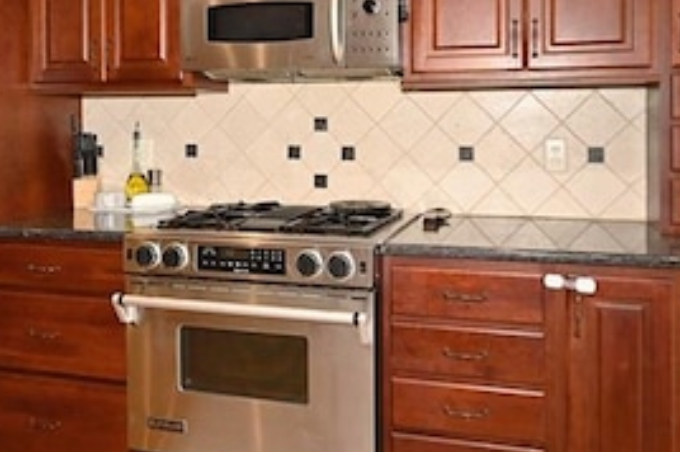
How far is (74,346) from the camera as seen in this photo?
8.88 feet

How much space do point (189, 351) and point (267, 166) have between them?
3.12 feet

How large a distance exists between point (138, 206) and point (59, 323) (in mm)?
576

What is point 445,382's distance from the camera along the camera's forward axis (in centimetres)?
230

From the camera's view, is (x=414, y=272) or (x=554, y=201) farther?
(x=554, y=201)

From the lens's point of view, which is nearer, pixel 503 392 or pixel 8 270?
pixel 503 392

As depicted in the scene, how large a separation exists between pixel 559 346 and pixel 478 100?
42.2 inches

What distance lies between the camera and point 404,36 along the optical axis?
2.61m

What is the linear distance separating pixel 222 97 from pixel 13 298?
1.16 meters

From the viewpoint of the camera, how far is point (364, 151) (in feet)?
9.96

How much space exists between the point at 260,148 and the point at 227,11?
0.66 metres

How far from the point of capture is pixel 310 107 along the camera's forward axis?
308 cm

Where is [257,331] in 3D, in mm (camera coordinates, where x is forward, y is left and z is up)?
(2427, 265, -324)

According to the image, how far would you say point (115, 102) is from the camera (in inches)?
133

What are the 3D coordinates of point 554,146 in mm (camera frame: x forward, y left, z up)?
(2783, -824, 317)

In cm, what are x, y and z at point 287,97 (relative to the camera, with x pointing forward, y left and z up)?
(311, 23, 56)

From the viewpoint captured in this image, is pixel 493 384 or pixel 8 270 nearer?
pixel 493 384

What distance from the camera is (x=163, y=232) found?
2502mm

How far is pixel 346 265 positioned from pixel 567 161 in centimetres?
105

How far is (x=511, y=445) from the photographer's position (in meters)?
2.27

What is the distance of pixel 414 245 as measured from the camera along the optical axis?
7.50ft
